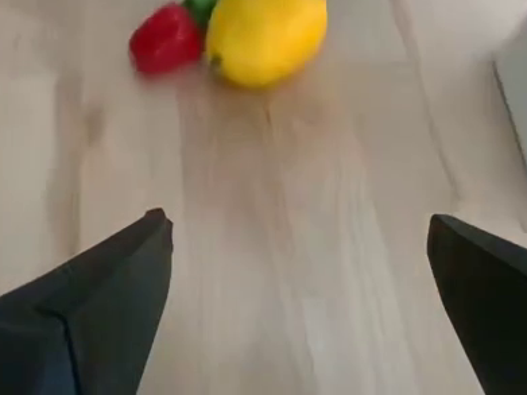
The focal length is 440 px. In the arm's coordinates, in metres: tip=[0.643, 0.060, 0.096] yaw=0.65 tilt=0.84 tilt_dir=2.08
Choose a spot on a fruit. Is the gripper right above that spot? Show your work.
Fruit: at (167, 43)
Going straight down, the gripper lands at: (257, 290)
Offset right in the picture ~ -0.047 m
Offset up in the picture ~ 0.106 m
Picture right, in the arm's axes = (cos(yaw), sin(yaw)) = (cos(0.65), sin(0.65)) = (0.796, 0.605)
Picture up, in the arm's axes = (-sin(yaw), cos(yaw)) = (-0.605, 0.796)
Move = offset right * picture right + offset up * picture up = -0.047 * (0.796, 0.605) + 0.106 * (-0.605, 0.796) = (-0.102, 0.056) m
Goal = tip + move = (0.643, 0.060) + (-0.102, 0.056) = (0.541, 0.116) m
Distance to move = sqrt((-0.102)**2 + 0.056**2) = 0.116 m
Lined up (within 0.02 m)? 0.116 >= 0.02, so no
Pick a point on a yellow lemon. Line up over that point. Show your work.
Yellow lemon: at (268, 19)
Going straight down, the gripper lands at: (257, 290)
Offset right in the picture ~ -0.002 m
Offset up in the picture ~ 0.111 m
Picture right, in the arm's axes = (cos(yaw), sin(yaw)) = (cos(0.65), sin(0.65)) = (0.796, 0.605)
Picture up, in the arm's axes = (-sin(yaw), cos(yaw)) = (-0.605, 0.796)
Move = offset right * picture right + offset up * picture up = -0.002 * (0.796, 0.605) + 0.111 * (-0.605, 0.796) = (-0.069, 0.087) m
Goal = tip + move = (0.643, 0.060) + (-0.069, 0.087) = (0.574, 0.147) m
Distance to move = sqrt((-0.069)**2 + 0.087**2) = 0.111 m
Lined up before the move (within 0.02 m)? 0.111 >= 0.02, so no
